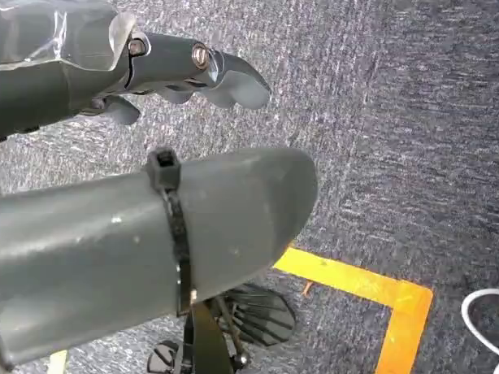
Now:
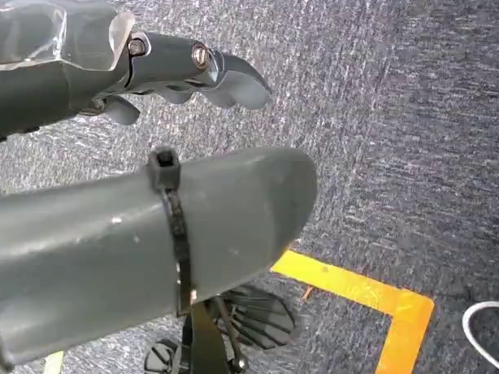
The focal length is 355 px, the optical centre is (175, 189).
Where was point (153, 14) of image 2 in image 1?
[144, 16]
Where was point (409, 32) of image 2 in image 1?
[397, 25]
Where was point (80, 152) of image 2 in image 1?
[76, 156]
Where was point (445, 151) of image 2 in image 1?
[438, 142]
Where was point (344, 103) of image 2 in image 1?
[336, 98]
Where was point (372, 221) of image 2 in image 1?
[368, 214]
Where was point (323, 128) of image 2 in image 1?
[316, 124]
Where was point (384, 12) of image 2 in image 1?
[372, 7]
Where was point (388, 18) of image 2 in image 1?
[377, 12]
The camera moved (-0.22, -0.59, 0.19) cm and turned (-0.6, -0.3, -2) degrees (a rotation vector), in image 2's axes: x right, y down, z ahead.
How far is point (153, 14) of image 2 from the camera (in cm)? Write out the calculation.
Same point in image 1: (144, 16)
Lens distortion: small
With the camera's turn undone = (144, 16) rotated by (0.6, 0.3, 2) degrees = (152, 10)
Parallax in y = 10 - 14 = -4 px, too small to triangulate
Depth ≈ 69.7 cm
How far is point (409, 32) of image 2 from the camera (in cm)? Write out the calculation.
Same point in image 1: (397, 25)
Lens distortion: small
With the camera's turn undone = (397, 25) rotated by (0.6, 0.3, 2) degrees = (406, 28)
Parallax in y = 28 - 32 = -4 px, too small to triangulate
Depth ≈ 50.9 cm
